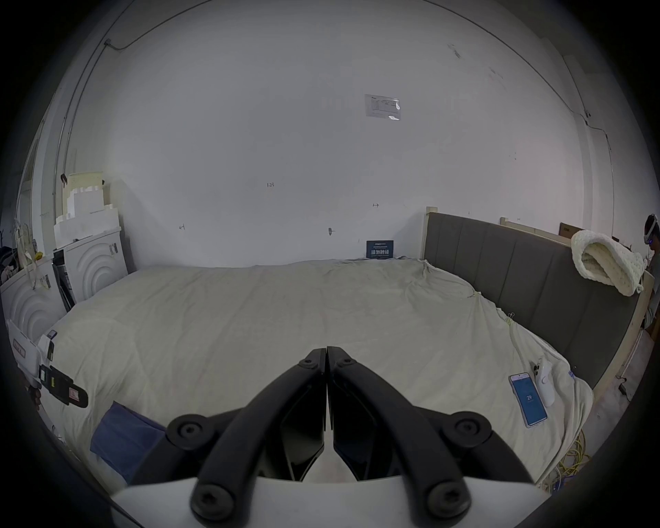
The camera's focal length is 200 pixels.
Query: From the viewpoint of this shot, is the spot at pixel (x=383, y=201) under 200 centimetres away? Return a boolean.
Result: True
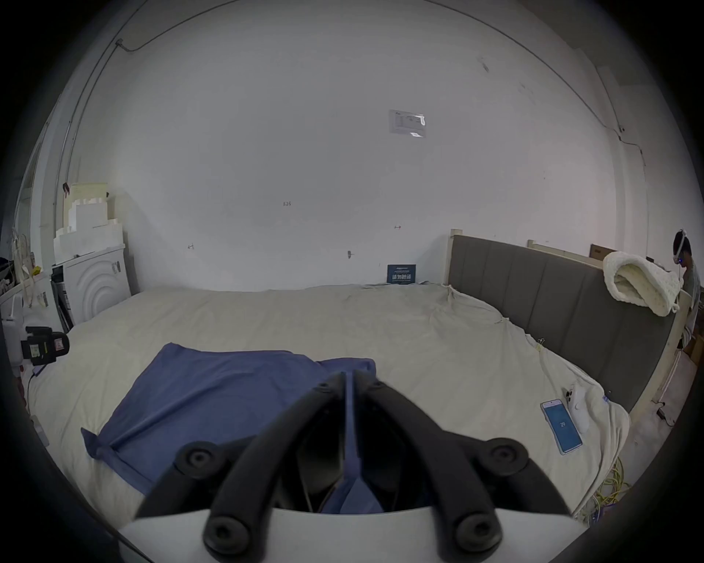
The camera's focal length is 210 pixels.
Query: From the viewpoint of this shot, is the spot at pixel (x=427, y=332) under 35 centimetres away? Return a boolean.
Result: False
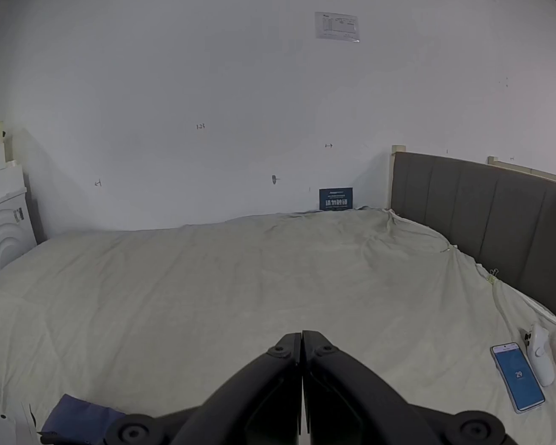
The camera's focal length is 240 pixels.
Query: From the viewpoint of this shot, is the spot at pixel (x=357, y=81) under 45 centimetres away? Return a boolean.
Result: False
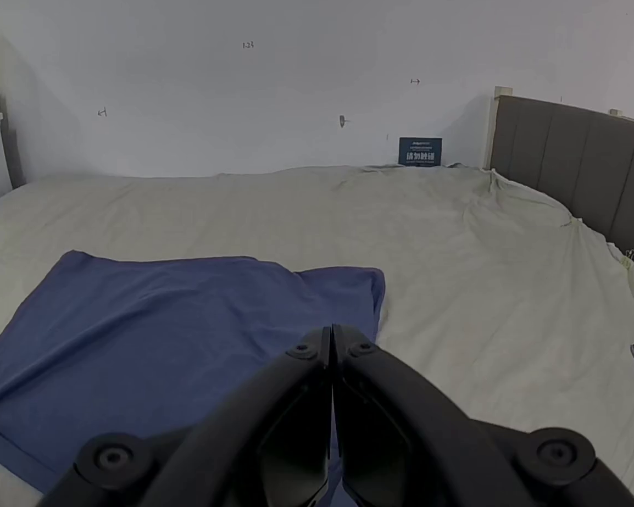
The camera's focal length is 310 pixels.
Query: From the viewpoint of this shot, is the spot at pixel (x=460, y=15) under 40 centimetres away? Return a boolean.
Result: False
